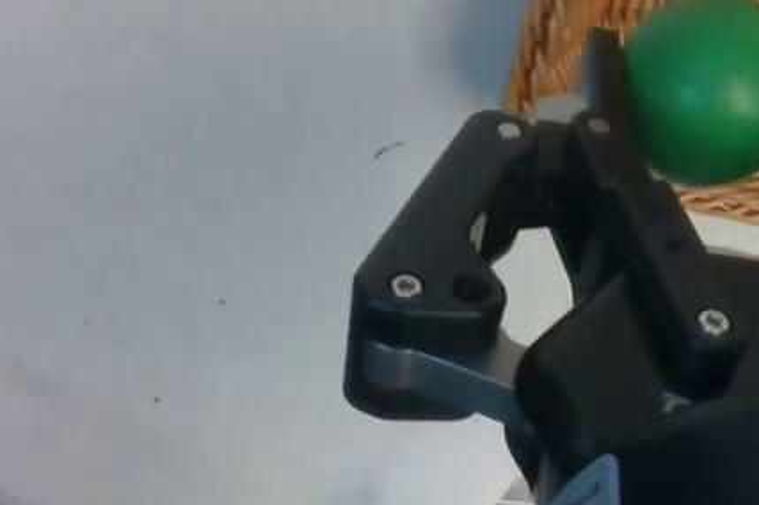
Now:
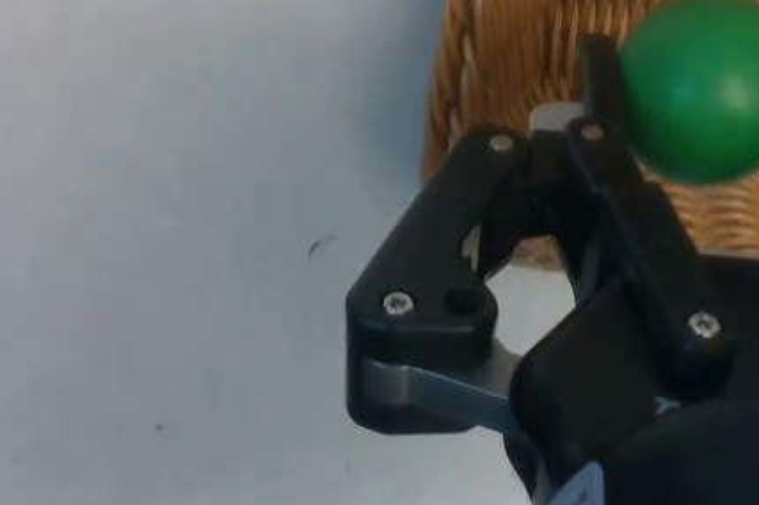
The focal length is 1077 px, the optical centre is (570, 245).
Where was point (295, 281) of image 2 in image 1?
[361, 183]
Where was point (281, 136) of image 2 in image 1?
[365, 54]
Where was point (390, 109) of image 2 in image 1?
[464, 38]
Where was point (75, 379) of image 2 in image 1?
[152, 256]
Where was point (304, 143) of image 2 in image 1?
[385, 62]
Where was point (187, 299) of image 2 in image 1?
[263, 192]
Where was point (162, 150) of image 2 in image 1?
[258, 59]
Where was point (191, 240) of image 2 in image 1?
[273, 140]
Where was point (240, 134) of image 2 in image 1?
[330, 50]
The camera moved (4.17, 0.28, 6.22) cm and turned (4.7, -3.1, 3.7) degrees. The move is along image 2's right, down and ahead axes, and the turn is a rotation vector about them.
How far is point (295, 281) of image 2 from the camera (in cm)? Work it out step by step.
Same point in image 1: (361, 183)
Lens distortion: small
Without the rotation = (361, 183) rotated by (-4.7, 3.1, -3.7) degrees = (420, 283)
Disparity in x = 420 - 295 = 125 px
Pixels from centre = 420 - 570 = -150 px
Depth = (focal length * move right - pixels from centre * move ahead) / disparity = (1077 * 4.17 - (-150) * 6.22) / 125 = (4491.09 - (-933)) / 125 = 5424.09 / 125 = 43.4 cm
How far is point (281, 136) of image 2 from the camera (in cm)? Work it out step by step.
Same point in image 1: (365, 54)
Lens distortion: small
Without the rotation = (365, 54) rotated by (-4.7, 3.1, -3.7) degrees = (418, 157)
Disparity in x = 418 - 281 = 137 px
Pixels from centre = 418 - 570 = -152 px
Depth = (focal length * move right - pixels from centre * move ahead) / disparity = (1077 * 4.17 - (-152) * 6.22) / 137 = (4491.09 - (-945.44)) / 137 = 5436.53 / 137 = 39.7 cm
